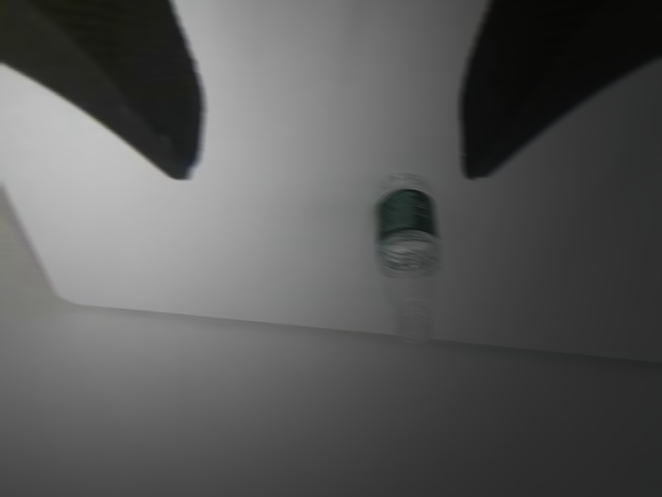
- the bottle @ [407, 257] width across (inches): 2.3
